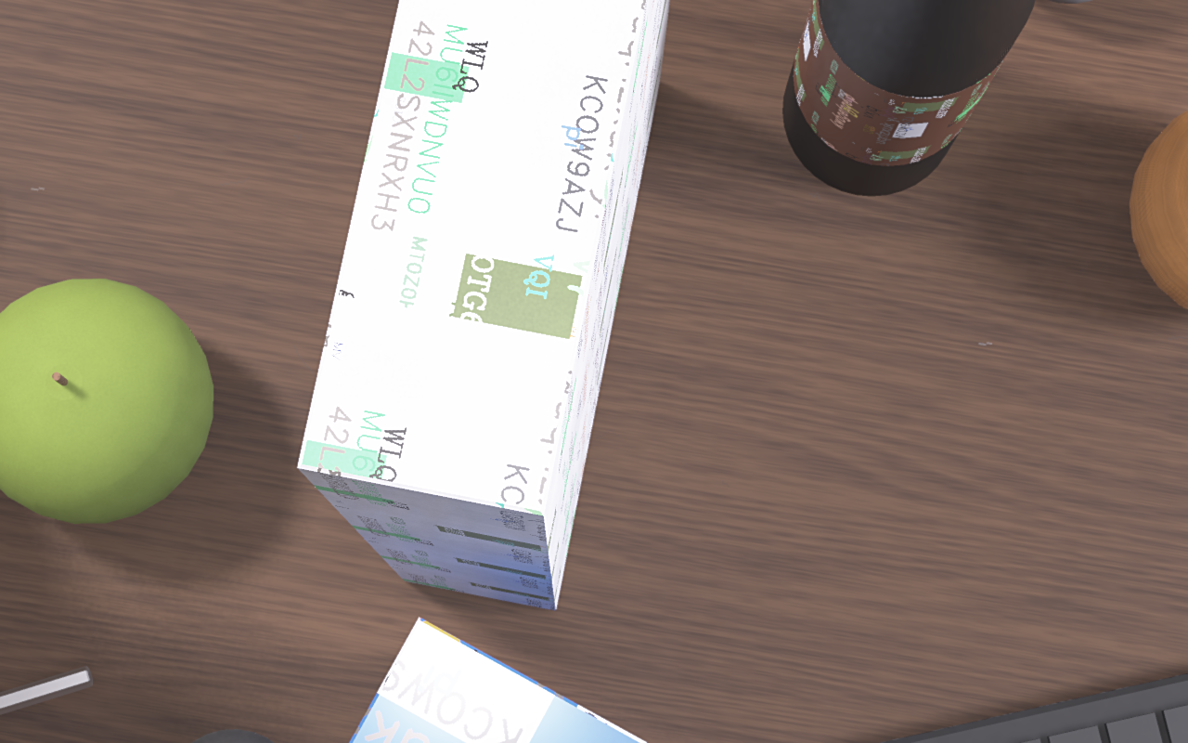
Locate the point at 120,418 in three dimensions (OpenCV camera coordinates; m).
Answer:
(-0.144, 0.014, 0.680)

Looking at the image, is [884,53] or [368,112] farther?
[368,112]

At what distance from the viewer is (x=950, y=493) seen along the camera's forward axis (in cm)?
74.7

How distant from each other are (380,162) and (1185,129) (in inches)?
13.46

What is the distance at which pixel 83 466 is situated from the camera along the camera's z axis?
68.1 cm

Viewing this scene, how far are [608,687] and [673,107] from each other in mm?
198

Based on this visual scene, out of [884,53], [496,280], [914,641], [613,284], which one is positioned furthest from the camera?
[914,641]

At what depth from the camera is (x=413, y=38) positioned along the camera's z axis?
470 mm

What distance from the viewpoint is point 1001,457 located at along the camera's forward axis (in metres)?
0.749

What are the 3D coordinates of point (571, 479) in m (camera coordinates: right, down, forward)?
(-0.006, 0.030, 0.614)

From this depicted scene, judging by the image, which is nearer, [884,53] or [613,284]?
[884,53]

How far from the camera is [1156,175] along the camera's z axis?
714 millimetres

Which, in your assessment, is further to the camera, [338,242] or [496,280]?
[338,242]

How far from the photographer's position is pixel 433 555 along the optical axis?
2.003 feet

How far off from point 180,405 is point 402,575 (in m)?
0.089

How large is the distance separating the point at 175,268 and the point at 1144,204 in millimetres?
321

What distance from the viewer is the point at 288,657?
0.736 metres

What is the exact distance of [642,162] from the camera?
747 mm

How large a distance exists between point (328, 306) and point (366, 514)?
23.9cm

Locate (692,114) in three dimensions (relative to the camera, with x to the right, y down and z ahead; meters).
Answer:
(0.034, -0.088, 0.768)

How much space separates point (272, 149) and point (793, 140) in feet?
0.582

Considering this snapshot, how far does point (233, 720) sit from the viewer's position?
73.2 centimetres

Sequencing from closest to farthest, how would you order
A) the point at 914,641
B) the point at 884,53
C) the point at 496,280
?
the point at 496,280
the point at 884,53
the point at 914,641
